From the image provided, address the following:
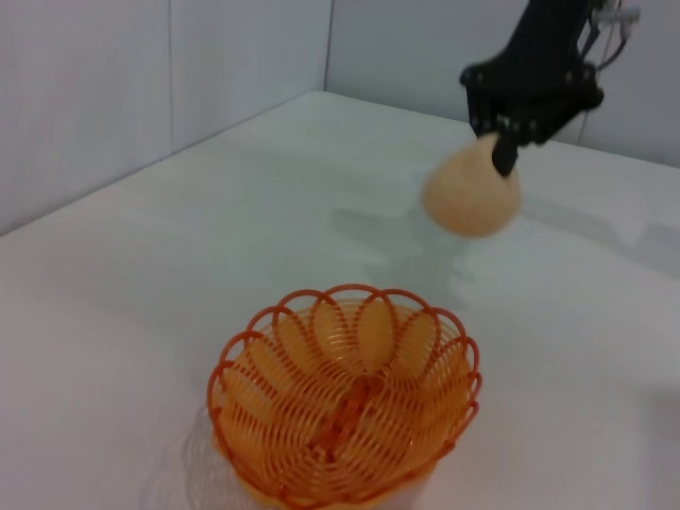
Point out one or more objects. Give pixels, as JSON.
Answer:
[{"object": "egg yolk pastry", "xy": [473, 196]}]

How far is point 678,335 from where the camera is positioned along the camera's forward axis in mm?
529

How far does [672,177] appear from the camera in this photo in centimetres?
84.3

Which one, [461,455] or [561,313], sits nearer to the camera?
[461,455]

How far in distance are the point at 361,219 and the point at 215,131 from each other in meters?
0.25

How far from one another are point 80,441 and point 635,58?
81.2 cm

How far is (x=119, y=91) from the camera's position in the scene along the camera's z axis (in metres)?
0.61

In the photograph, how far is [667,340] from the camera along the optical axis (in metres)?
0.52

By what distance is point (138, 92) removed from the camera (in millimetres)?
636

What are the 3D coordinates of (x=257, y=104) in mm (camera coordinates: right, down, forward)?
(-98, -201, 849)

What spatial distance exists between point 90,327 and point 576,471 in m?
0.33

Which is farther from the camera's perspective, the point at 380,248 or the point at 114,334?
the point at 380,248

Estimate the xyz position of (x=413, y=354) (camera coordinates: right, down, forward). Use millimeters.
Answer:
(54, 64, 431)

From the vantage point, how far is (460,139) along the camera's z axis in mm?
877

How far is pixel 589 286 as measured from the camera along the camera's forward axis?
1.896ft

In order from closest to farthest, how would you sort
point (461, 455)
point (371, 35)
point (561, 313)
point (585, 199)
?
point (461, 455) < point (561, 313) < point (585, 199) < point (371, 35)

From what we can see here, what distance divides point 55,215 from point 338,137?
14.83 inches

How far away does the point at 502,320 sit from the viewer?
517 millimetres
